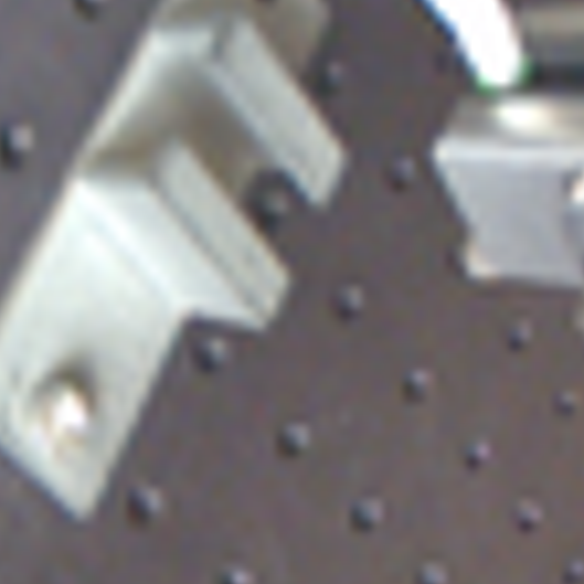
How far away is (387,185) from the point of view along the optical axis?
24.1cm

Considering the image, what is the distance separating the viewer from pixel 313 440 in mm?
232

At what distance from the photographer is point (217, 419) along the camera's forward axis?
21.7 centimetres

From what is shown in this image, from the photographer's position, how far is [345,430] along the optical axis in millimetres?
237

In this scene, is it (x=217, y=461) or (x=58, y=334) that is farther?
(x=217, y=461)

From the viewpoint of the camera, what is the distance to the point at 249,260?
0.601 feet

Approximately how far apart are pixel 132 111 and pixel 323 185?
0.04 metres

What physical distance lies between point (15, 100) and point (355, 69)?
3.04 inches

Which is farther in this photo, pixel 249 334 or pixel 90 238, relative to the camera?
pixel 249 334

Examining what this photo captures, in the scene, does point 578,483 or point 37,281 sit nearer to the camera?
point 37,281

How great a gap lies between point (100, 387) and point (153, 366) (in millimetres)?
11

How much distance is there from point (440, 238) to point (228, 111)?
65mm

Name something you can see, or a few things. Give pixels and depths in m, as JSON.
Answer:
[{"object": "fixture", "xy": [143, 249], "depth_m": 0.196}]

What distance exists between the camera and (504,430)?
270 mm

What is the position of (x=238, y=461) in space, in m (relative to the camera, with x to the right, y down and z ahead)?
(-0.010, 0.025, 0.221)

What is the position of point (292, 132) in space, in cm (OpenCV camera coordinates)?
(0.0, -2.0, 19.0)

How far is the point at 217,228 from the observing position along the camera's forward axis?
0.586ft

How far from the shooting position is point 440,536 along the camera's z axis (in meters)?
0.26
